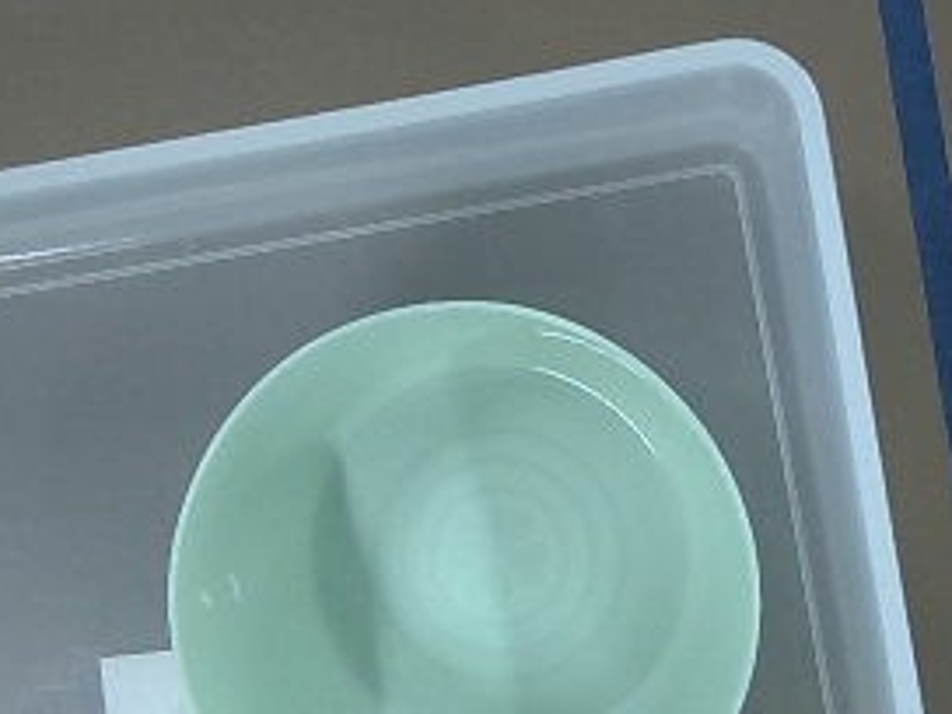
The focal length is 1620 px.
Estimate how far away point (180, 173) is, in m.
0.294
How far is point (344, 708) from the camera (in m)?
0.366
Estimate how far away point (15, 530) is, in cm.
37.9
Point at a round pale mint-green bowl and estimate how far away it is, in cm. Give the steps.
Location: (463, 596)
Opposite edges: (169, 602), (761, 602)
Apparent size = 761 - 169 = 592 px
Actual size: about 12.5 cm
Depth = focal length * actual size / apparent size = 1620 * 12.5 / 592 = 34.2 cm
